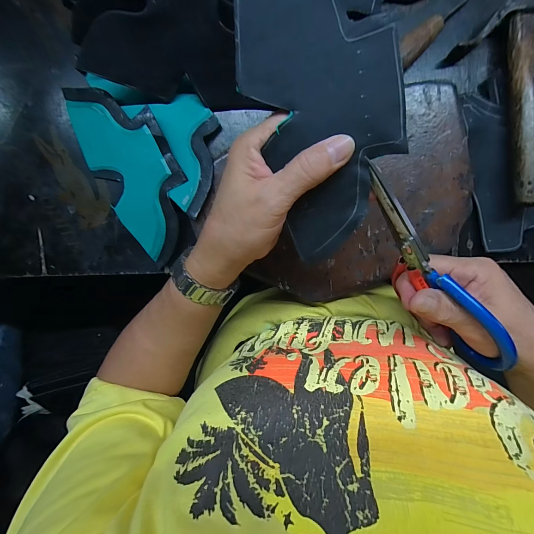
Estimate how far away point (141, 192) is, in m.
0.262
